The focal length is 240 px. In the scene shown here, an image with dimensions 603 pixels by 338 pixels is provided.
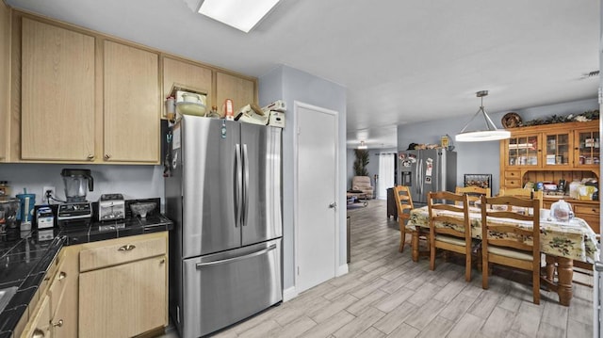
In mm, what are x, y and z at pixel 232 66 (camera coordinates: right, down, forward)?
(-703, -1043, 2482)

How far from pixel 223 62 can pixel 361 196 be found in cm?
758

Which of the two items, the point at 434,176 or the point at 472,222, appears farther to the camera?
the point at 434,176

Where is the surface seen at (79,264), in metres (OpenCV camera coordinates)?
(-1.42, 0.61, 1.57)

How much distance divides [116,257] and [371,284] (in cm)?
244

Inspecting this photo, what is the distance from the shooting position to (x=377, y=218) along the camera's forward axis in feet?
21.1

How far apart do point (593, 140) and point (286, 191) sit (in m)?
4.59

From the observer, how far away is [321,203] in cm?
280

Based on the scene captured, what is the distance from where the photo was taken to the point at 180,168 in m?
1.88

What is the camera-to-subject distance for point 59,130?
178 cm

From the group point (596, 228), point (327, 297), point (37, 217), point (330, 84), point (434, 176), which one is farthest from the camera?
point (434, 176)

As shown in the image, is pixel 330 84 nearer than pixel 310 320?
No

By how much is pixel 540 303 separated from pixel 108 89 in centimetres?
430

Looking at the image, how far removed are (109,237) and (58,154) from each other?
2.41ft

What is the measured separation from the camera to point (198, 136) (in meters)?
1.89

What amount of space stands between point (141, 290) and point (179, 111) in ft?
4.58

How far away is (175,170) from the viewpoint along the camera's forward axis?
1990 mm

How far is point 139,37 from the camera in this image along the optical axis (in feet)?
6.41

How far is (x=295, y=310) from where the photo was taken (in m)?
2.29

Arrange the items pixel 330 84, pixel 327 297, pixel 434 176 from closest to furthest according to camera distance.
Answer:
pixel 327 297, pixel 330 84, pixel 434 176

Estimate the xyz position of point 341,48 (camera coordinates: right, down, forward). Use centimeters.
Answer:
(36, -107, 217)

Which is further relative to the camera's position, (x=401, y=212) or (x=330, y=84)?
(x=401, y=212)

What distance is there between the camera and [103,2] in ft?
5.09
